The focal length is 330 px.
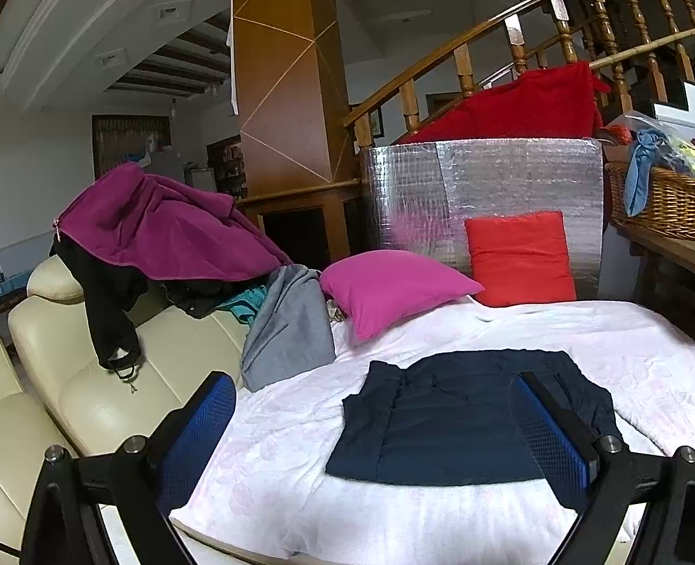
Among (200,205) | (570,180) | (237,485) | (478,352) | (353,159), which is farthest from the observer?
(353,159)

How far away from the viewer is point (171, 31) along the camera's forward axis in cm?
218.8

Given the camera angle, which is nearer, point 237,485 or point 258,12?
point 237,485

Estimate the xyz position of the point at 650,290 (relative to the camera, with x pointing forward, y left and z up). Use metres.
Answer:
(1.029, -1.391, -0.039)

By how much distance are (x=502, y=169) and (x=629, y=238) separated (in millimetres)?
634

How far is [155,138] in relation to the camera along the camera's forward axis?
388.8 centimetres

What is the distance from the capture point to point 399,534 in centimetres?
38.0

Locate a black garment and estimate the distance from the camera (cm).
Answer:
[102, 304], 58.4 cm

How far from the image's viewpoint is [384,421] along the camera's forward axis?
0.538m

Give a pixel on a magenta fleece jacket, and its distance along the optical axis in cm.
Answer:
[156, 229], 73.3 cm

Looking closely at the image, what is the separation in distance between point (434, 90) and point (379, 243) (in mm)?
3766

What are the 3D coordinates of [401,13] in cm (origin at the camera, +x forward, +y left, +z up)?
(312.8, -61.7, 347.7)

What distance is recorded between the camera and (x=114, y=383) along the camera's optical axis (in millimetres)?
561

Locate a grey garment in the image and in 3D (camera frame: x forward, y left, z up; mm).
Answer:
(290, 328), at (945, 168, -135)

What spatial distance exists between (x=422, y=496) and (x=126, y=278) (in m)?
0.777

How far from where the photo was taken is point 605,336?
2.334 feet

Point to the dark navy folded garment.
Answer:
(469, 419)

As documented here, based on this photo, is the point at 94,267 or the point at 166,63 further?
the point at 166,63

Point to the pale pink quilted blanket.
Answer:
(654, 363)

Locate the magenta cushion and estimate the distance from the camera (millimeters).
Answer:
(391, 291), 901 millimeters

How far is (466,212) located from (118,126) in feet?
15.835

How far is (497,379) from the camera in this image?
58.7cm

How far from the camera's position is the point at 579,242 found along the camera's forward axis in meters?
1.147
